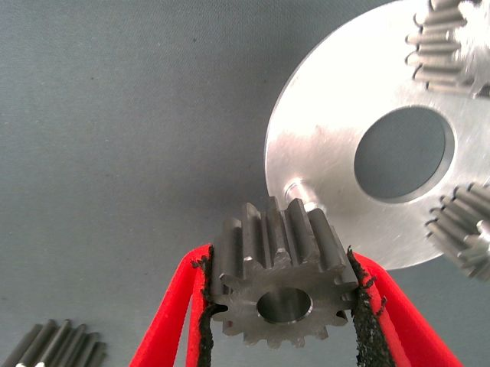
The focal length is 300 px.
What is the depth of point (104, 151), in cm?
14.8
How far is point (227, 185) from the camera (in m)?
0.158
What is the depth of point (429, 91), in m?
0.138
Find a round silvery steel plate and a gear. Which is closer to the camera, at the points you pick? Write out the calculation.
Round silvery steel plate: pixel (354, 79), depth ≈ 13.4 cm
Gear: pixel (285, 280), depth ≈ 7.7 cm
Depths: 7.7 < 13.4
Answer: gear
